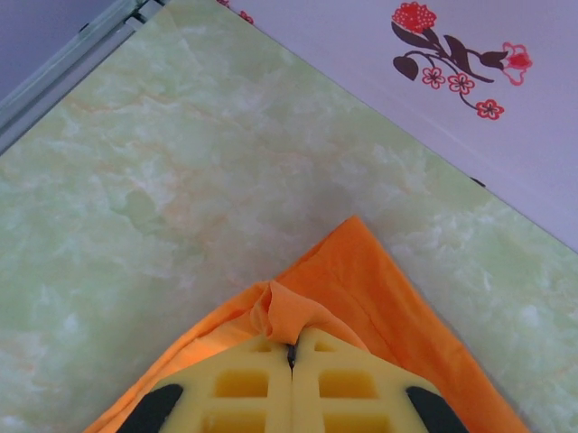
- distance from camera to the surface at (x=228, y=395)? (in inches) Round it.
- 3 in.
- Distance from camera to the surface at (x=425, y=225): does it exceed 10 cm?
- Yes.
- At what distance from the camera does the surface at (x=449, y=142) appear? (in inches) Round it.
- 13 in.
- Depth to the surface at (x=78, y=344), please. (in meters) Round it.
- 0.26 m.
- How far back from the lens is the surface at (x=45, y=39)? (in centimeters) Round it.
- 33 cm.
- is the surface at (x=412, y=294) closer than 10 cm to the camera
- No.
